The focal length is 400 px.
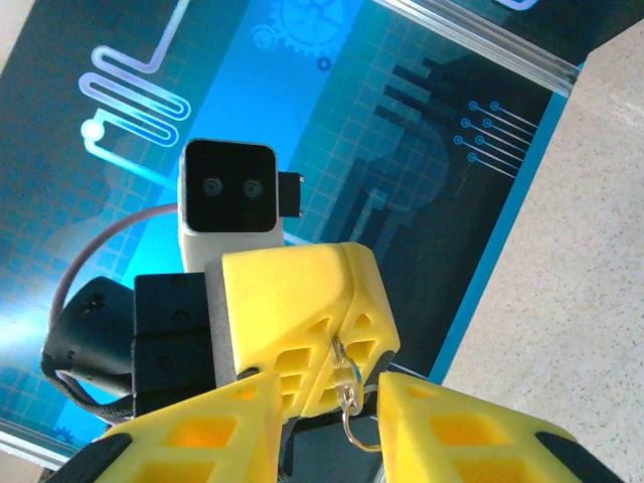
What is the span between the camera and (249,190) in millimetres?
181

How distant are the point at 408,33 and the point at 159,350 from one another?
790mm

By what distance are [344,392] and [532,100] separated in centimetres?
85.1

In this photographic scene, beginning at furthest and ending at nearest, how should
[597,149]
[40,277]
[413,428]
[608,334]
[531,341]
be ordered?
[40,277], [597,149], [531,341], [608,334], [413,428]

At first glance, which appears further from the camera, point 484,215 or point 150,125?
point 484,215

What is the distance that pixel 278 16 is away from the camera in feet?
2.427

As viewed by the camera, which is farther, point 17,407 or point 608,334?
point 17,407

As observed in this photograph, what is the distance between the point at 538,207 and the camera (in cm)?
63.3

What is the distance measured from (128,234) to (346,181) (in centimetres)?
41.5

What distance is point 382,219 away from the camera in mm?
757

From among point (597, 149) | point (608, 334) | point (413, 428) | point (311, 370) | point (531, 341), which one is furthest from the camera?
point (597, 149)

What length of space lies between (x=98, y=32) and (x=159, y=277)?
0.770 meters

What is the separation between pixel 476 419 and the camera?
0.070 metres

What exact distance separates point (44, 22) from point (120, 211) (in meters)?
0.364

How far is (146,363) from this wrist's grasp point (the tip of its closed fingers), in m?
0.082

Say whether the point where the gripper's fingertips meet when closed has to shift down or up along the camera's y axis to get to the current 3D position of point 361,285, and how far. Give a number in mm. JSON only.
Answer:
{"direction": "up", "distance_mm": 25}

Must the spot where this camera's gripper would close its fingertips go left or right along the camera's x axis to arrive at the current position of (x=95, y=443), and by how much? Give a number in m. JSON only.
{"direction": "left", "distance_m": 0.038}

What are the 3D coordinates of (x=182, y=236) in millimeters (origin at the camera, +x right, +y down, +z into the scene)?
(-63, -4, 176)

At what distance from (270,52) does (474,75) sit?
0.398 m

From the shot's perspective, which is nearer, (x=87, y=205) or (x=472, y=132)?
(x=87, y=205)

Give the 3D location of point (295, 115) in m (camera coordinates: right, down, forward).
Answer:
(-0.053, -0.247, 0.745)

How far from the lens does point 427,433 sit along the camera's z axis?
65 millimetres

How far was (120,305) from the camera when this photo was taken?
215mm

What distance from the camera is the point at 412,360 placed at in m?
0.763

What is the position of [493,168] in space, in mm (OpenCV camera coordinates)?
(335, -152, 772)

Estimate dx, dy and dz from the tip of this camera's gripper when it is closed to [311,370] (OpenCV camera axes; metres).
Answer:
(-0.005, 0.001, 0.018)

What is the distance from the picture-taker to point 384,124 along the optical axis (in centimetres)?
75.6
